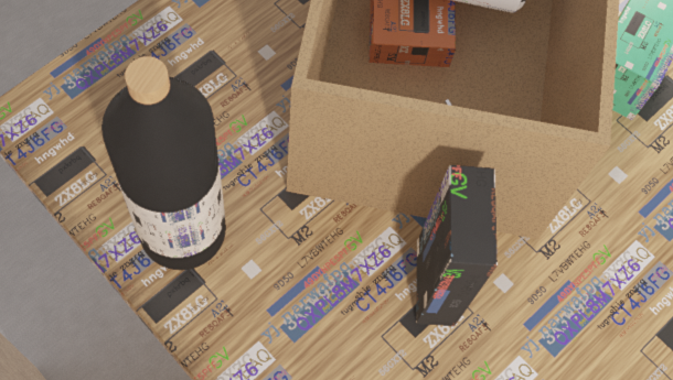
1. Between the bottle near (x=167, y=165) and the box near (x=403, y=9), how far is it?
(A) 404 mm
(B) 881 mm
(A)
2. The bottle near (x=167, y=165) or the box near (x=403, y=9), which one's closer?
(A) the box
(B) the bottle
(B)
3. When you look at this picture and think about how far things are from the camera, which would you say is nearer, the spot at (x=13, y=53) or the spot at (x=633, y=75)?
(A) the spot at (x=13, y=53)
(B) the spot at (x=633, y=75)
(B)
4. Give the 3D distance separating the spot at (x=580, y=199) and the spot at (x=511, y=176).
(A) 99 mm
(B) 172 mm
(B)
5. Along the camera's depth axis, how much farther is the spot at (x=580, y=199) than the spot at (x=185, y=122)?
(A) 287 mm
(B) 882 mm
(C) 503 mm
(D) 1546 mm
(A)
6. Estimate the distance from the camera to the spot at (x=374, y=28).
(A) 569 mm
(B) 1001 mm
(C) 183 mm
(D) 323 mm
(B)
